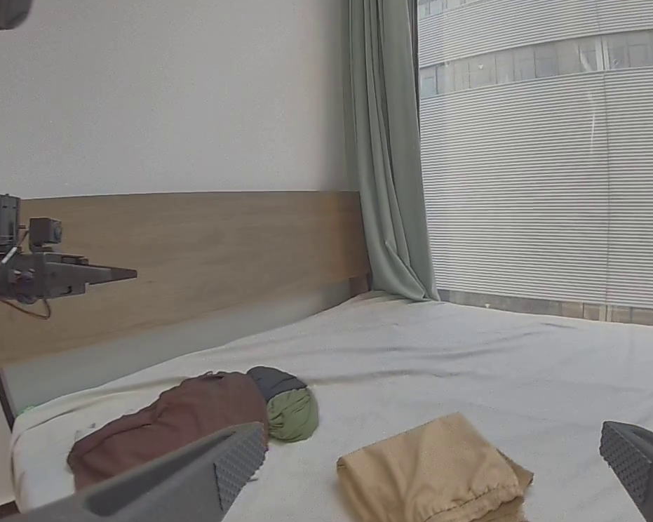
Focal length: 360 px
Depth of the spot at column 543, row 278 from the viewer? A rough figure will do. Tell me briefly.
From the lens, the spot at column 543, row 278 is about 1.28 m away.
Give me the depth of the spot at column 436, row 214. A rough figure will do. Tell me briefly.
The camera sees the spot at column 436, row 214 at a depth of 1.60 m.
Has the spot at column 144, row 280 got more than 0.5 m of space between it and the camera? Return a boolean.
True
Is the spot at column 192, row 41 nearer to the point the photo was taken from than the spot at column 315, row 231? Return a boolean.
True
